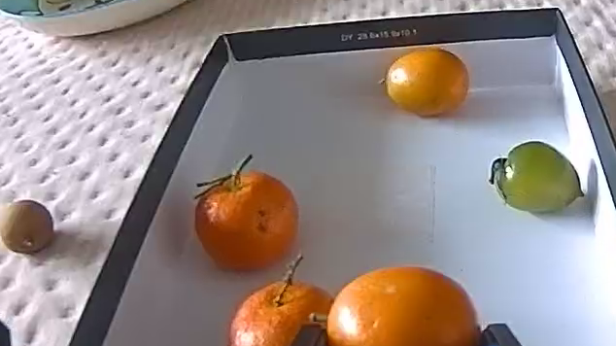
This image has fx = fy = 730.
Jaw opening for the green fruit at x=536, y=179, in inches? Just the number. 1.1
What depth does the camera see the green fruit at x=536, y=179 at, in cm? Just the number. 26.9
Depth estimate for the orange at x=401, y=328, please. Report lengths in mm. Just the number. 131
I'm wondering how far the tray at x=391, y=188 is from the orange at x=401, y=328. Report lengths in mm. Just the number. 173
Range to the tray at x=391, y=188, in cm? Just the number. 30.3
